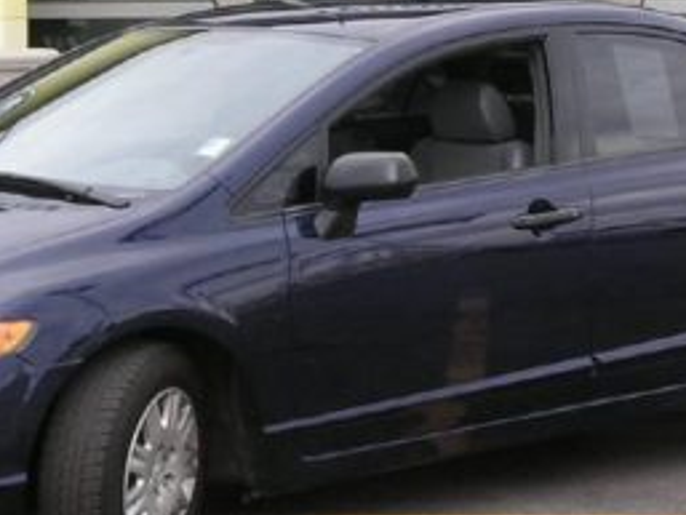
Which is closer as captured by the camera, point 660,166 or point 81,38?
point 660,166

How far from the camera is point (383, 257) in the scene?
5653 millimetres

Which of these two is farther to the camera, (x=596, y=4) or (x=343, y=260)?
(x=596, y=4)

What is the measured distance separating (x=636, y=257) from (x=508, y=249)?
523 mm

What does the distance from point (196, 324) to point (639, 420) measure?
1825mm

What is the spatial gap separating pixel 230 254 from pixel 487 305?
35.5 inches

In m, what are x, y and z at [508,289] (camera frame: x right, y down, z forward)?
(0.48, 0.09, 5.94)

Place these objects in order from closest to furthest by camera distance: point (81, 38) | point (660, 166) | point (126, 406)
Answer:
point (126, 406)
point (660, 166)
point (81, 38)

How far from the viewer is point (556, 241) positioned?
605 centimetres

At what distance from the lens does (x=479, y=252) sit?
587 cm

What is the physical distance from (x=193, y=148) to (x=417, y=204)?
0.67 metres

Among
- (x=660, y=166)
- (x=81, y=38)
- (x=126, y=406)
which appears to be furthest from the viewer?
(x=81, y=38)

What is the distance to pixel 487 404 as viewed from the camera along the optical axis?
5944 millimetres

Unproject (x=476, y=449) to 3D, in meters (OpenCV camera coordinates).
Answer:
(0.39, 0.56, 6.02)

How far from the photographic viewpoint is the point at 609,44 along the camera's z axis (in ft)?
21.1

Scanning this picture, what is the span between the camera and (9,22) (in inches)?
635

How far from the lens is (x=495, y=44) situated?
6162mm

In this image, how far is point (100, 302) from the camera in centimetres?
506

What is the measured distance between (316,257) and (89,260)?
2.30 feet

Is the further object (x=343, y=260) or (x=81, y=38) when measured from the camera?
(x=81, y=38)

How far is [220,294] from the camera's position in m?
5.30

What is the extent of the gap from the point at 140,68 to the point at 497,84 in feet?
3.65

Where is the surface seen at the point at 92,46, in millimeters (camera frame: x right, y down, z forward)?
(-842, -707, 6686)
